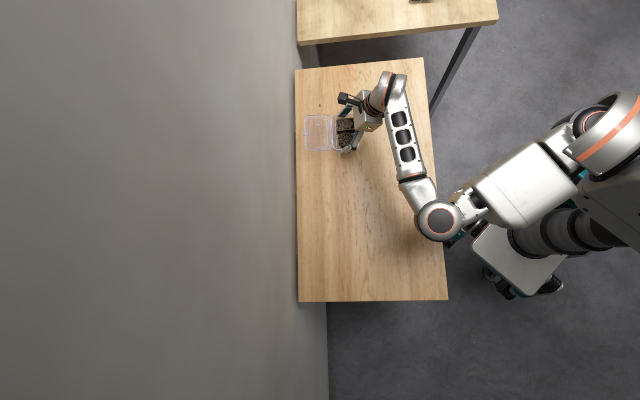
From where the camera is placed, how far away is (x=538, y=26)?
199.5 cm

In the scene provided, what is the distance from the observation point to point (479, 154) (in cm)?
188.9

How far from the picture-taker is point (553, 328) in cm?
167.0

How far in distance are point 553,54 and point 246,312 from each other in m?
2.453

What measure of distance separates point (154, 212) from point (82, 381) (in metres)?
0.143

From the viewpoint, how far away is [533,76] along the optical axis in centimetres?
193.8

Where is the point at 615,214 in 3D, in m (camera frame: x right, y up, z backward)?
(0.669, -0.033, -0.681)

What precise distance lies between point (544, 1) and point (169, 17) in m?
2.631

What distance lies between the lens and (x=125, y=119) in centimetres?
26.4

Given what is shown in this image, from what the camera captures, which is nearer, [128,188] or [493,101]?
[128,188]

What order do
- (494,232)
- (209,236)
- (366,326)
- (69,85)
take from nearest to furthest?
(69,85)
(209,236)
(494,232)
(366,326)

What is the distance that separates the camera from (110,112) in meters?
0.248

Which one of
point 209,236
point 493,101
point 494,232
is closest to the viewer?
point 209,236

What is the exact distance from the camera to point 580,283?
169.5 cm

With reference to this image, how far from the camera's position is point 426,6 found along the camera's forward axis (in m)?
1.141

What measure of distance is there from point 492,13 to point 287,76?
79.8cm

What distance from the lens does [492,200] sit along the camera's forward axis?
649 millimetres

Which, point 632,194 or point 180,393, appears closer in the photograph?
point 180,393

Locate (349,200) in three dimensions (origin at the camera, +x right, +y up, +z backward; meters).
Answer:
(0.095, -0.002, -0.971)

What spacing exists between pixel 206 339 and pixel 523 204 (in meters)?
0.651

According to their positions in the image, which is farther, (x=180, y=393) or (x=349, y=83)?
(x=349, y=83)

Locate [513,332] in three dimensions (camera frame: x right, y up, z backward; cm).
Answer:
(108.7, -74.4, -169.0)

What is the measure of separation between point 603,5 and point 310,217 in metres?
2.513
